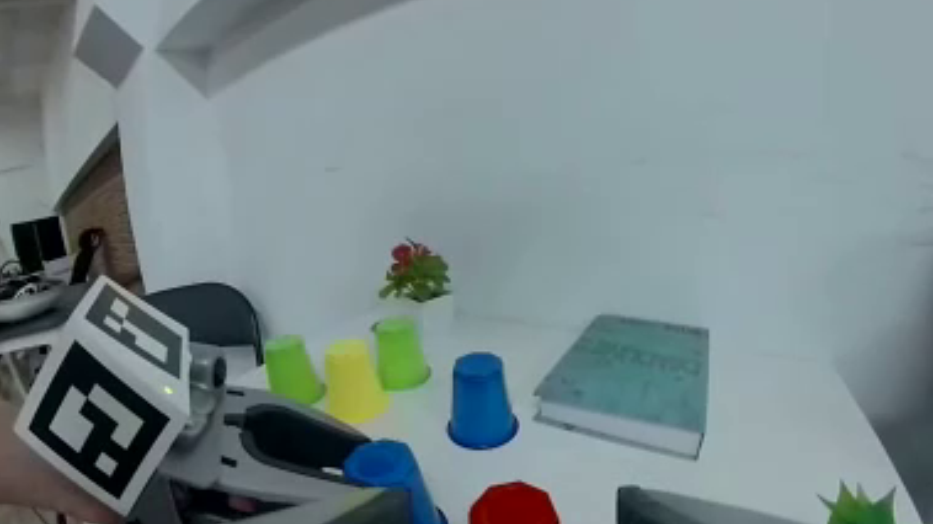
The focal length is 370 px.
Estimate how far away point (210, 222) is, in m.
0.936
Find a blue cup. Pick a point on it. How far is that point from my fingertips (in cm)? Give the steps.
Where the fingertips would meet: pixel (488, 486), depth: about 10.7 cm
Blue cup: pixel (483, 421), depth: about 34.1 cm
Forward = object depth - fingertip depth = 34.1 - 10.7 = 23.4 cm
Right of the fingertips: about -1.9 cm
Down from the fingertips: about 5.1 cm
Total distance = sqrt(forward^2 + right^2 + down^2) = sqrt(23.4^2 + (-1.9)^2 + 5.1^2) = 24.0 cm
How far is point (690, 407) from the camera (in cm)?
33.7
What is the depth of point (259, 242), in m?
0.908
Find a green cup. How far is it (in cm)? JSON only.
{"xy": [400, 360], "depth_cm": 44.2}
